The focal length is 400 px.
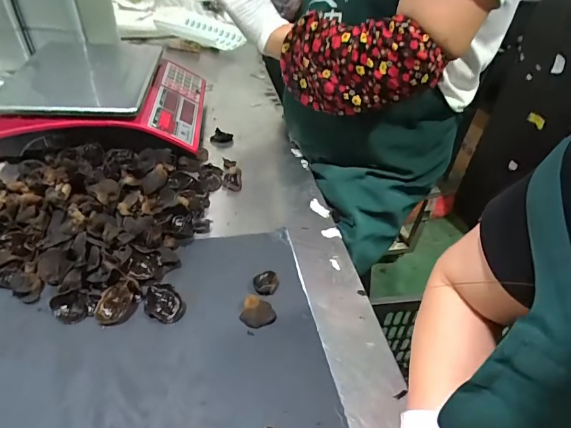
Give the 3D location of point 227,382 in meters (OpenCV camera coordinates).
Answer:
(-0.061, 0.177, 0.423)

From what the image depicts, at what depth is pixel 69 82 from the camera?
1.063m

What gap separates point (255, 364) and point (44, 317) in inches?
10.13

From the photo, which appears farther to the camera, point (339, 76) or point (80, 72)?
point (80, 72)

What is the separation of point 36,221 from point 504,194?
560mm

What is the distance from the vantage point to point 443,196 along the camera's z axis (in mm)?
2623

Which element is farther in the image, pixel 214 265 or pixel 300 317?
pixel 214 265

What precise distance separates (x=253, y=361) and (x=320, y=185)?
36.1cm

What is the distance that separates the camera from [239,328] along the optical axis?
0.477m

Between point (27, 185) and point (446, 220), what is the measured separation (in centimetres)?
233.2

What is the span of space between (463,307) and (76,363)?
1.300ft

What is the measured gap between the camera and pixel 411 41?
629 millimetres

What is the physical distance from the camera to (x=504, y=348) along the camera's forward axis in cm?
21.8

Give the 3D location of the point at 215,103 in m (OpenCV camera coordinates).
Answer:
(-0.173, -0.271, 0.994)

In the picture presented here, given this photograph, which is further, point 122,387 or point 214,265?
point 214,265

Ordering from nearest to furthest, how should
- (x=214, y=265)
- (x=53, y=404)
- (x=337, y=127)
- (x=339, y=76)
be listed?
(x=53, y=404), (x=214, y=265), (x=339, y=76), (x=337, y=127)

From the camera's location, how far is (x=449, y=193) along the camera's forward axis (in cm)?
266.1

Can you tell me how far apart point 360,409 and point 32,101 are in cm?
113.8

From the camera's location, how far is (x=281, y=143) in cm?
89.9

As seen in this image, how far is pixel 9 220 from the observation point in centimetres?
56.7

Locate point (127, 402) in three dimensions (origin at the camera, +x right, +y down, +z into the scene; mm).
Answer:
(-157, 188, 402)

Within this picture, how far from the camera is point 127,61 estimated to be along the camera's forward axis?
0.980 metres

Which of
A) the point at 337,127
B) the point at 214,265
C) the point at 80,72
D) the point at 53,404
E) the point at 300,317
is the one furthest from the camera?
the point at 80,72
